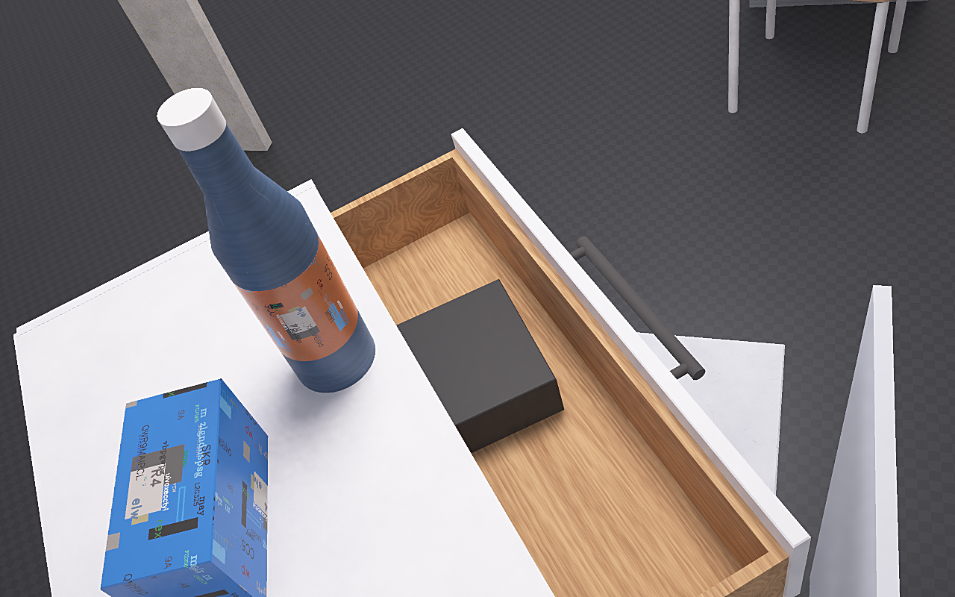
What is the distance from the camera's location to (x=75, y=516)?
58.2 centimetres

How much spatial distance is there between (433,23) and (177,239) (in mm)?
1293

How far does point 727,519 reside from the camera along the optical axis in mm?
540

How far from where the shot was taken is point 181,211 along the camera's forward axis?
116.10 inches

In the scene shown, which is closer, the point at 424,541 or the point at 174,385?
the point at 424,541

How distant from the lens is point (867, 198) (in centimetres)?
234.1

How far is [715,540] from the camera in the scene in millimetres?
580

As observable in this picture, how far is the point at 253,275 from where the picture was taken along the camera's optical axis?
0.503m

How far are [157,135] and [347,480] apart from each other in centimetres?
303.1

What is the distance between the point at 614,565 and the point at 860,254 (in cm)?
190.1

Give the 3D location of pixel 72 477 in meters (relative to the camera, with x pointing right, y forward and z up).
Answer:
(-0.285, 0.604, -0.126)

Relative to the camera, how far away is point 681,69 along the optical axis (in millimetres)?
2843

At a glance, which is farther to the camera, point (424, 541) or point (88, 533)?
point (88, 533)

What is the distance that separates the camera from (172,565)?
45.8 centimetres

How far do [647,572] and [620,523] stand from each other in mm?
39

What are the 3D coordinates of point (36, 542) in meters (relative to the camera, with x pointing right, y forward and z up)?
(-1.145, 2.229, -0.635)

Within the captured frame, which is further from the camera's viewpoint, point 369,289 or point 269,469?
point 369,289
